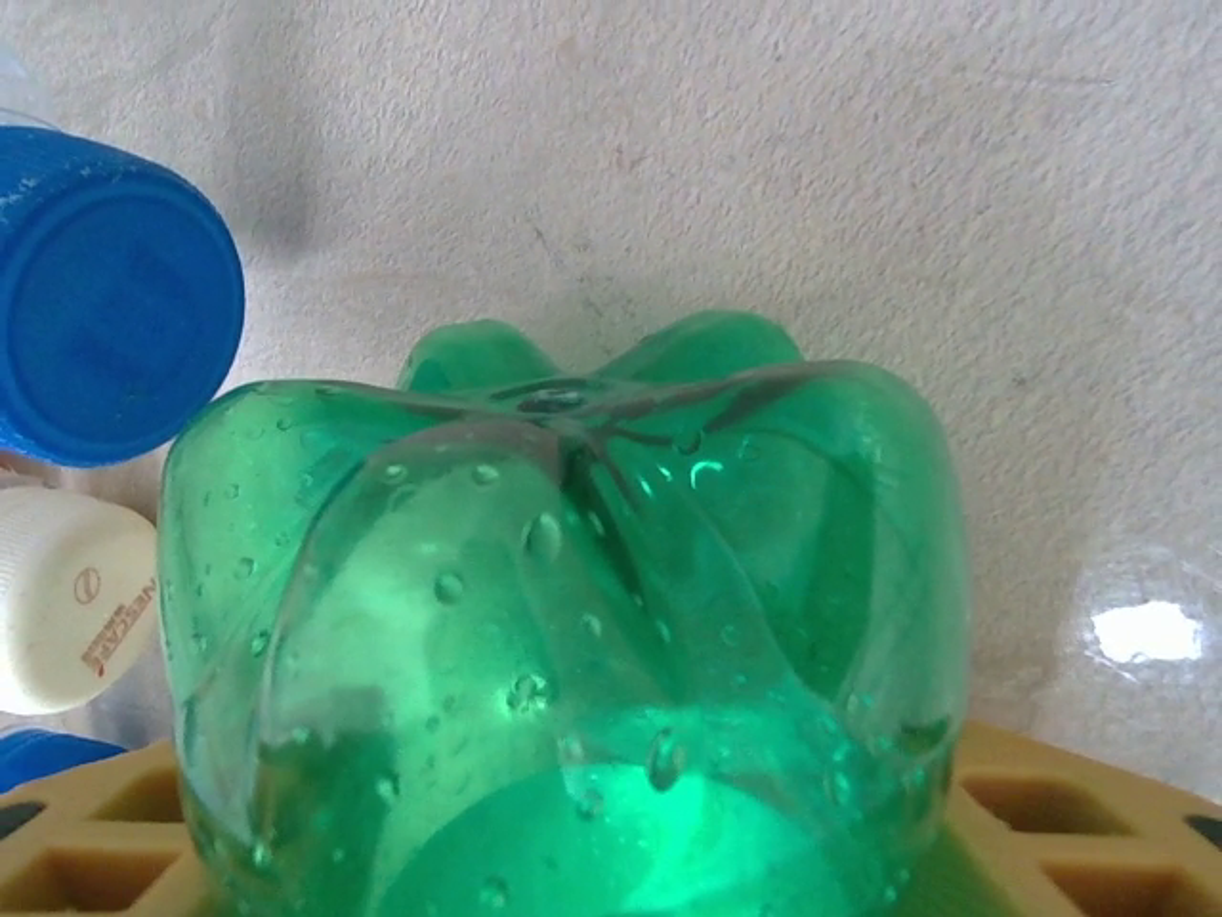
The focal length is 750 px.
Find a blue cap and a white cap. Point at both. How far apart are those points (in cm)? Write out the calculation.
Blue cap: pixel (105, 295), depth ≈ 7.0 cm
White cap: pixel (67, 595), depth ≈ 10.5 cm
Offset in the image plane ≈ 4.5 cm
Depth offset = 10.5 - 7.0 = 3.5 cm
Distance = √(offset in the image plane² + depth offset²) = √(4.5² + 3.5²) = 5.7 cm
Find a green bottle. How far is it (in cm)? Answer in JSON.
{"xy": [556, 612], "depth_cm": 5.3}
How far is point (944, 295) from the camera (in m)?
0.077
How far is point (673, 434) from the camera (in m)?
0.065
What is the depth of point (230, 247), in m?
0.083
